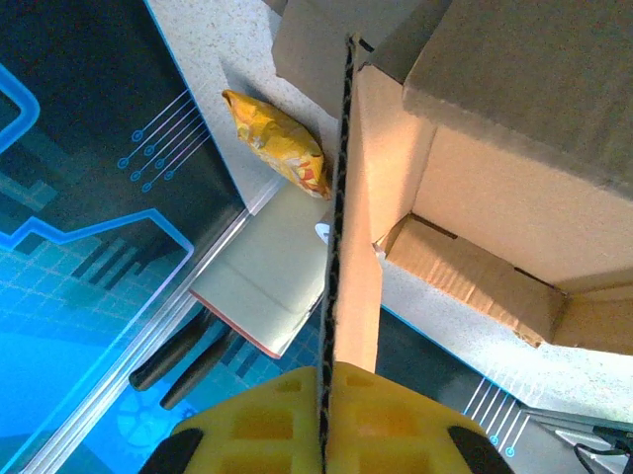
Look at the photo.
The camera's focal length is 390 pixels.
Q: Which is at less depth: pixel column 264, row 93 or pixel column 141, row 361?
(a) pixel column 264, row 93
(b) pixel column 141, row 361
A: (a) pixel column 264, row 93
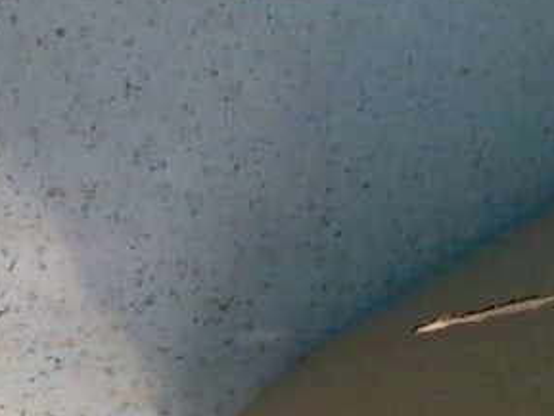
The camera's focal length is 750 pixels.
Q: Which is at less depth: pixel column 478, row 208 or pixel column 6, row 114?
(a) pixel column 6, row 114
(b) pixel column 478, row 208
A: (a) pixel column 6, row 114
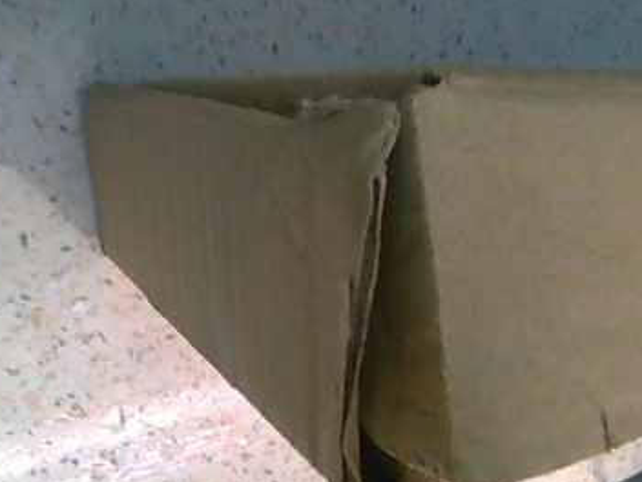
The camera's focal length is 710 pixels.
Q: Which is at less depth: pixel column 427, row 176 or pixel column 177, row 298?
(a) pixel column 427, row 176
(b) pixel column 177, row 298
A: (a) pixel column 427, row 176
